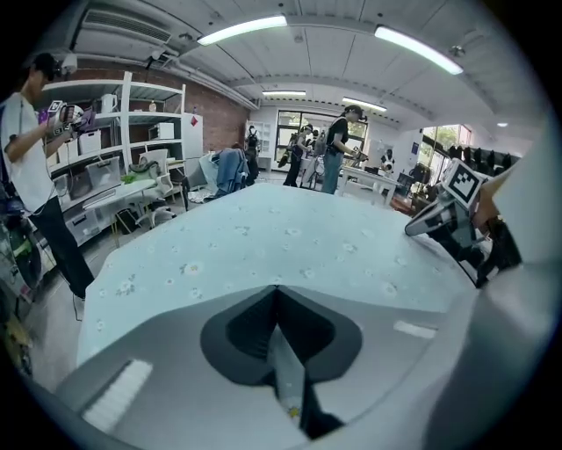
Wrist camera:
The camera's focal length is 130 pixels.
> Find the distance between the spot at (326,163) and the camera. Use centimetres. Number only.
162.8
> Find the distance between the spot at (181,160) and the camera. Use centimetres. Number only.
190.4
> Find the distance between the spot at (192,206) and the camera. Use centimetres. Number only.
88.4
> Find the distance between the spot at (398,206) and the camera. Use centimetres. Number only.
303.0
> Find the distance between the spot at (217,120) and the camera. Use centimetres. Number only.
318.7
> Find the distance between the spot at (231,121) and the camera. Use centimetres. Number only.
379.1
